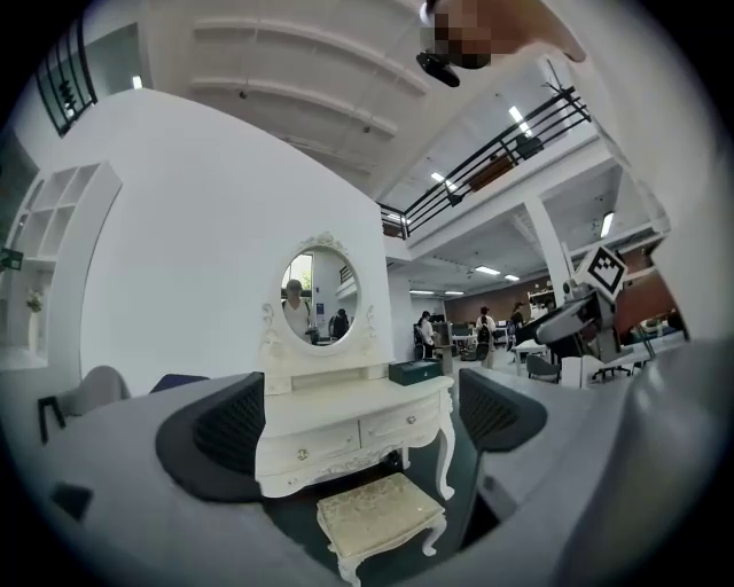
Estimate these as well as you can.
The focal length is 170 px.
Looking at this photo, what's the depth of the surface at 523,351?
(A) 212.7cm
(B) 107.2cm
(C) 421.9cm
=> A
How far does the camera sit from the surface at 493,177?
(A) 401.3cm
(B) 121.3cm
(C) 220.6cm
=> C
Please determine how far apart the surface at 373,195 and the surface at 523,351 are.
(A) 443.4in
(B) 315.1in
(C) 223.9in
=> C
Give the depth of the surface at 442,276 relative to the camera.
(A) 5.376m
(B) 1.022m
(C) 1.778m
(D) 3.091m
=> A
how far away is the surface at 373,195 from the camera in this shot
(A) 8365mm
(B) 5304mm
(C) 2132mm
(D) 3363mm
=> B
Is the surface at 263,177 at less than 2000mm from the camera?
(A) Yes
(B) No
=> A
